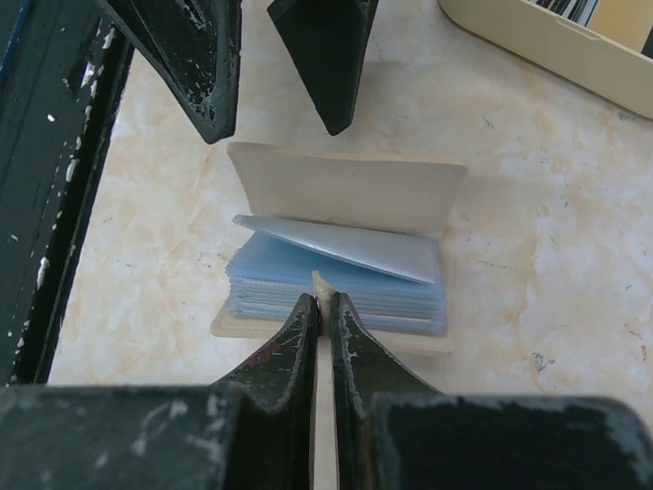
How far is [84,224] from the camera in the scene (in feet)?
0.875

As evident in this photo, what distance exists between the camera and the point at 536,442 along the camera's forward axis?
3.1 centimetres

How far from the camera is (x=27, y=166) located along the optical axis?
275 millimetres

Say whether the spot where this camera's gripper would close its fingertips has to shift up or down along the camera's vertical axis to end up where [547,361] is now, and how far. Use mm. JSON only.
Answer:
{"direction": "down", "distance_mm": 41}

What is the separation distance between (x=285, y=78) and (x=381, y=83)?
0.198ft

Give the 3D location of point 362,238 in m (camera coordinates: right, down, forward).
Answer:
(0.016, -0.003, 0.195)

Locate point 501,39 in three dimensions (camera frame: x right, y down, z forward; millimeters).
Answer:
(105, -123, 260)

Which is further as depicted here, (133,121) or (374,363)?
(133,121)

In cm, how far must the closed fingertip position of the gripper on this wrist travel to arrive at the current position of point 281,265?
4.8

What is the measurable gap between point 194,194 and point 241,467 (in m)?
0.244

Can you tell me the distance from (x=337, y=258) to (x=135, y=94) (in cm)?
19.2

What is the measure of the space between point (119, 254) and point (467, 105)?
0.225 metres

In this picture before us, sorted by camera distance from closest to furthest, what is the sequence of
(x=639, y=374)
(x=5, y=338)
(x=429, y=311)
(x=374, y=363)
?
(x=374, y=363) → (x=429, y=311) → (x=639, y=374) → (x=5, y=338)

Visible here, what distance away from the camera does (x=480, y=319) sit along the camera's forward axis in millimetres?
237

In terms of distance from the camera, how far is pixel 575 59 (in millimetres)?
240

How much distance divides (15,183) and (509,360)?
307 millimetres

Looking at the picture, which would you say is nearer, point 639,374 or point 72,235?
point 639,374

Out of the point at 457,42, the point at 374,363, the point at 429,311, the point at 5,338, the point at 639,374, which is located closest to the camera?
the point at 374,363

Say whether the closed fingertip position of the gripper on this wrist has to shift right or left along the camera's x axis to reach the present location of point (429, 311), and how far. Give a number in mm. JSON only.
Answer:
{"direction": "right", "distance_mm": 42}

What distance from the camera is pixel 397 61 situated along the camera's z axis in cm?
27.5

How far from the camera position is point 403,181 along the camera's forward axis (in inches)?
7.40

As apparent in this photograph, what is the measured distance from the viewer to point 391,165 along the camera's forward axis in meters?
0.183

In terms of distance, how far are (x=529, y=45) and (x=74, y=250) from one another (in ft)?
0.958

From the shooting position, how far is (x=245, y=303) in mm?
189

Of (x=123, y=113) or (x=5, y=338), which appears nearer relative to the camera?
(x=5, y=338)

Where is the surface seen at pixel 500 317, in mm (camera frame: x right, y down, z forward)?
(95, 40, 236)

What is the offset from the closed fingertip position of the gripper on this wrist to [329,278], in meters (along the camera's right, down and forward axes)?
(0.001, -0.007, 0.040)
